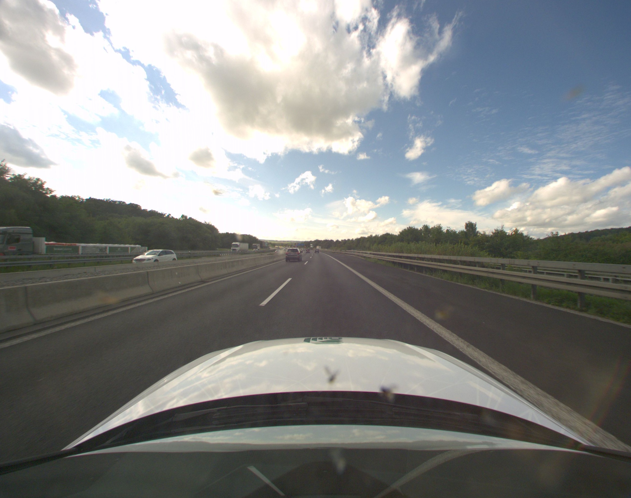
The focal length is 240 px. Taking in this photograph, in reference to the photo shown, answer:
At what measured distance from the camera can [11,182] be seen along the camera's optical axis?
34.5 metres

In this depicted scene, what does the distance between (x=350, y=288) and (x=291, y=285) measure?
8.44 ft

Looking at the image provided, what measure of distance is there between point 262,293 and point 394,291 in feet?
15.0

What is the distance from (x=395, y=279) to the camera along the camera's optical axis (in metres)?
11.6

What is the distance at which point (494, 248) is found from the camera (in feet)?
117

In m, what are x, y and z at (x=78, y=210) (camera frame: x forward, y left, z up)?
(39.97, 40.93, 6.25)

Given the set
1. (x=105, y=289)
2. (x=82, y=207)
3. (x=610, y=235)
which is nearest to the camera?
(x=105, y=289)

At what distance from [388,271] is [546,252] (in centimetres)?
2221

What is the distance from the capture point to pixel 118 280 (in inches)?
294

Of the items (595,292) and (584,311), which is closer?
(595,292)

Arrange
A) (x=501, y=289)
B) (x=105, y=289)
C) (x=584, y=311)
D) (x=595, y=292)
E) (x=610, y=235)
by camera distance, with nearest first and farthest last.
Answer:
(x=595, y=292) → (x=584, y=311) → (x=105, y=289) → (x=501, y=289) → (x=610, y=235)

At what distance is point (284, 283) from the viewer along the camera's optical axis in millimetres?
10503

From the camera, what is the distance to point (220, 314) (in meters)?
5.68

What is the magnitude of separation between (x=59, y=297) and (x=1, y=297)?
107cm

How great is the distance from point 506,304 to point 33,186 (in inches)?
2234

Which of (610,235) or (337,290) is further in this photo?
(610,235)

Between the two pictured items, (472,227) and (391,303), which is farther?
(472,227)

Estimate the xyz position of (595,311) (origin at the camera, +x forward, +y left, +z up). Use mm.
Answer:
(5957, -6958, -1594)

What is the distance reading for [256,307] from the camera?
6.22m

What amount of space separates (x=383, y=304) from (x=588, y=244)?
2813 cm

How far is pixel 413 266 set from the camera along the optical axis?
17350 millimetres

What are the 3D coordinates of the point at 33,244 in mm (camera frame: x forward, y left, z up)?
(21529, 26153, 307)

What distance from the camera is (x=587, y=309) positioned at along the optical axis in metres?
5.90
